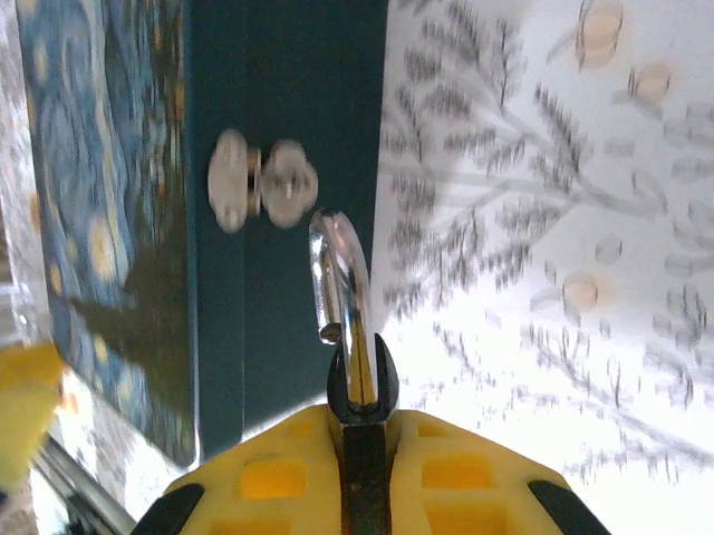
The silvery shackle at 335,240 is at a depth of 7.6 centimetres.
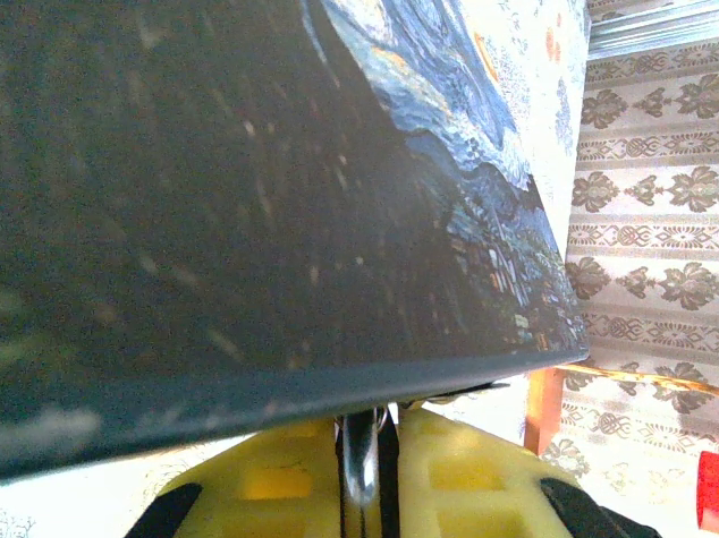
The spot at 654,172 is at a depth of 66.1 centimetres.
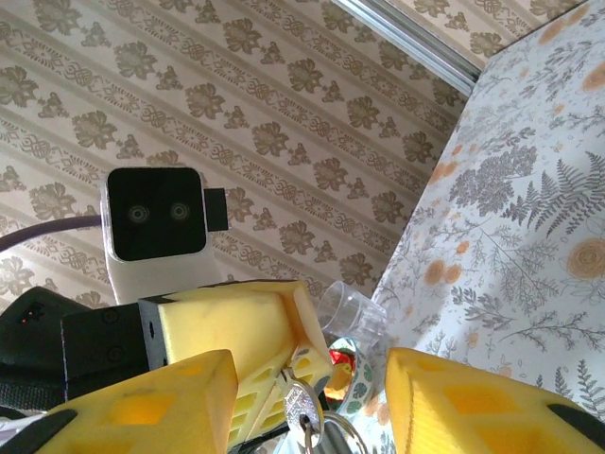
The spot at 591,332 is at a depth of 29.5 centimetres.
